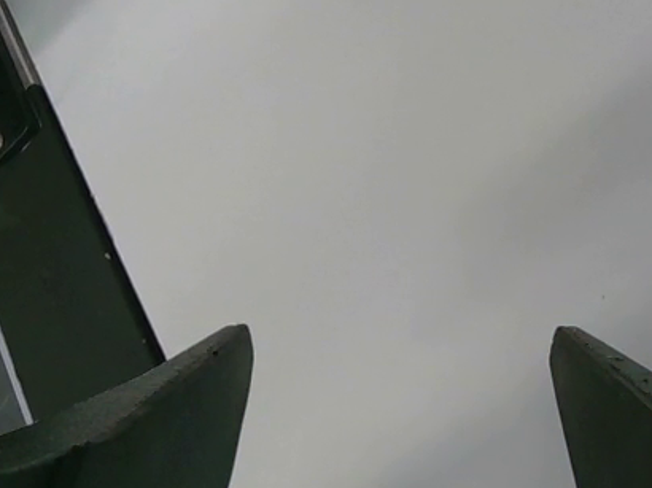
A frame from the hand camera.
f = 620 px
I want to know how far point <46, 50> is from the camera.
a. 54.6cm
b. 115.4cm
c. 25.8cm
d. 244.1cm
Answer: a
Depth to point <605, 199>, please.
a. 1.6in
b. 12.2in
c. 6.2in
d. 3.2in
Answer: b
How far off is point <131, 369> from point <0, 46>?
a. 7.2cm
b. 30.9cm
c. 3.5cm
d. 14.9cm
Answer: b
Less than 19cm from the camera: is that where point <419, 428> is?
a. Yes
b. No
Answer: b
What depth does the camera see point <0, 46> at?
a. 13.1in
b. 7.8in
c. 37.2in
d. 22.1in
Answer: d
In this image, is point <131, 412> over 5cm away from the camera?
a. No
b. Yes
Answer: b
